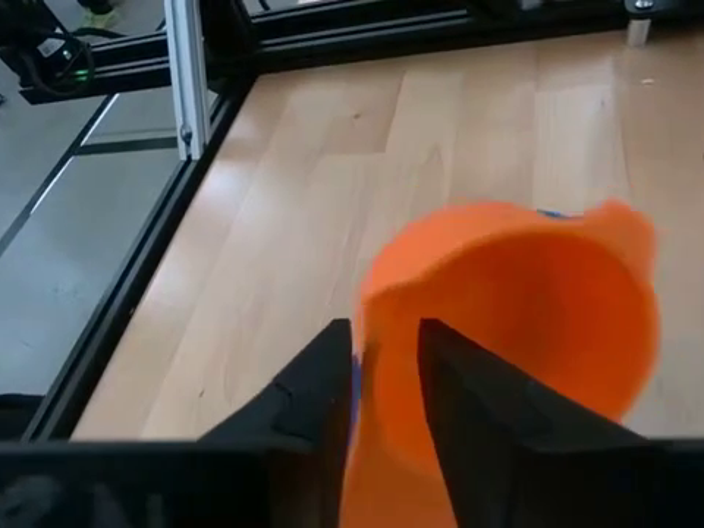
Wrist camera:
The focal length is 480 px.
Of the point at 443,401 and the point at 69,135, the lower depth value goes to the point at 443,401.
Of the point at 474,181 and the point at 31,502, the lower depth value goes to the point at 31,502.
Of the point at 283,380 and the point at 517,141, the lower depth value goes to the point at 283,380.
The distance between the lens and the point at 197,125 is 37.1cm.
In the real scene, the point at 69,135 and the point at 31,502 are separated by 249.4cm, point to point.
